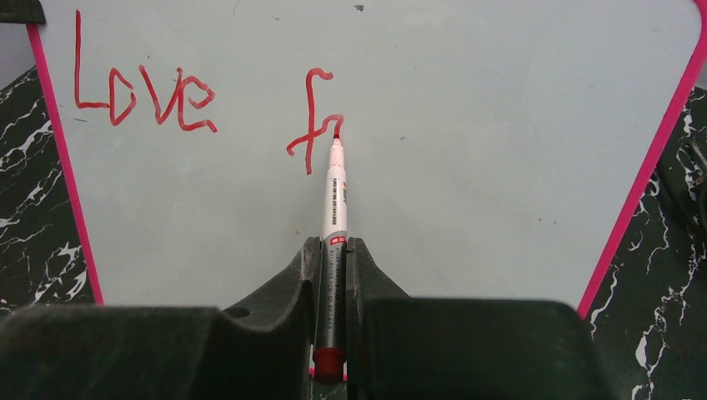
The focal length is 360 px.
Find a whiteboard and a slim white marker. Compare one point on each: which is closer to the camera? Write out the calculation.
Whiteboard: at (499, 97), depth ≈ 18.2 cm
Slim white marker: at (330, 300), depth ≈ 10.8 cm
Comparison: 10.8 < 18.2
Closer to the camera: slim white marker
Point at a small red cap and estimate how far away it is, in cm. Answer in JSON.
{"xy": [325, 378], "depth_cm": 9.5}
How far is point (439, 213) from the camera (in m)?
0.21
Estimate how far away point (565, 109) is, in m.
0.18
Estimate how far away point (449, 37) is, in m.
0.17
